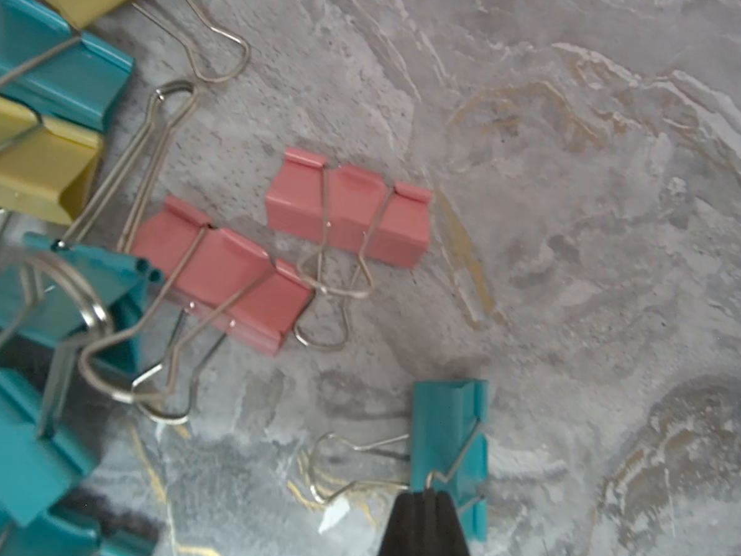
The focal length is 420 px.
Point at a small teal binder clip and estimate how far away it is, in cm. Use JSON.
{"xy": [451, 444], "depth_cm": 13.8}
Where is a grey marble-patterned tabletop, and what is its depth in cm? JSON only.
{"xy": [661, 198], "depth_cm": 17.8}
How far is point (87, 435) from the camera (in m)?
0.129
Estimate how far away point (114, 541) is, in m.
0.125
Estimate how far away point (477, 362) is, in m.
0.157
